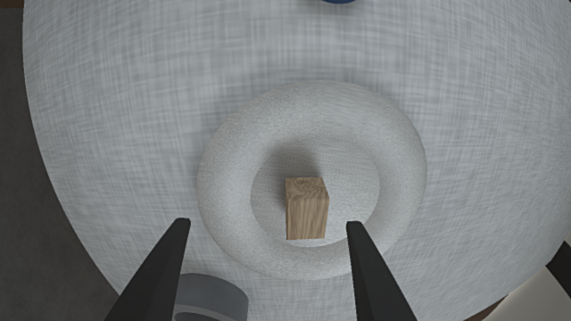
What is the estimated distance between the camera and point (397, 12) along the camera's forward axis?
13.0 cm

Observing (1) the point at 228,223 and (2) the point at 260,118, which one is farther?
(1) the point at 228,223

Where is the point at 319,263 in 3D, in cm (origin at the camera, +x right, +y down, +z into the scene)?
(3.6, 10.8, 21.6)

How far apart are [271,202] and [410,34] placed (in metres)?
0.182

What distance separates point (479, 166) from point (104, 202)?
0.427 meters

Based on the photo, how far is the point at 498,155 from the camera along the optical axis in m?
0.185

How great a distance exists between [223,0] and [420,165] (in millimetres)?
201

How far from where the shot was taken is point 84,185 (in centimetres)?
18.3

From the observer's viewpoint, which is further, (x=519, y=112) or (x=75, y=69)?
(x=519, y=112)

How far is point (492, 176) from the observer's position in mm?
196

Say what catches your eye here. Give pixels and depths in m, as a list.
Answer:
- block (306,208): 0.153 m
- plate (310,144): 0.169 m

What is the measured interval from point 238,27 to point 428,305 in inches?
20.99

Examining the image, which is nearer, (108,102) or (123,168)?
(108,102)

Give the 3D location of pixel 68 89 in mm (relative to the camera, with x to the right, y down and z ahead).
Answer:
(-214, -70, 139)

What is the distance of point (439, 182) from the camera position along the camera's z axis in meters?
0.194

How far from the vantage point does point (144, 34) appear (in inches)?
5.13

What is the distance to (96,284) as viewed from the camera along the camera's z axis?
1.181ft

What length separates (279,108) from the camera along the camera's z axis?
0.148 metres
